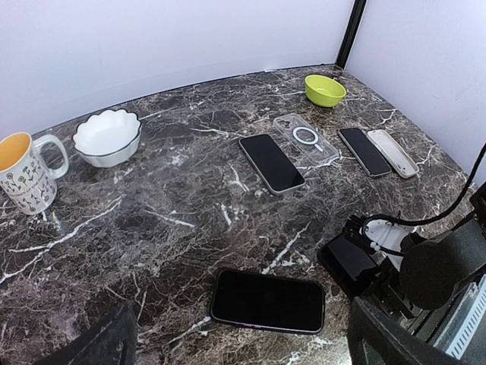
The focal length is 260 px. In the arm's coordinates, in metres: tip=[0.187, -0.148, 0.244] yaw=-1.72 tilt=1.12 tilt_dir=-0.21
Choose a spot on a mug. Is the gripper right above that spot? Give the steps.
Mug: at (27, 180)
Going straight down, the gripper lands at: (218, 352)
Gap right in the picture ≈ -0.302 m
Gap up in the picture ≈ 0.185 m
Picture right, in the arm's axes = (cos(yaw), sin(yaw)) = (cos(-1.72), sin(-1.72)) = (-0.149, -0.989)
Picture up, in the arm's axes = (-sin(yaw), cos(yaw)) = (0.989, -0.149)
Move = gap right · picture right + gap up · picture up = -0.302 · (-0.149, -0.989) + 0.185 · (0.989, -0.149) = (0.228, 0.271) m
Target = tip + move = (0.187, -0.148) + (0.228, 0.271) = (0.415, 0.123) m
Length of the move = √(0.228² + 0.271²) = 0.354 m
Lined up (within 0.02 m)? 0.354 ≥ 0.02, so no
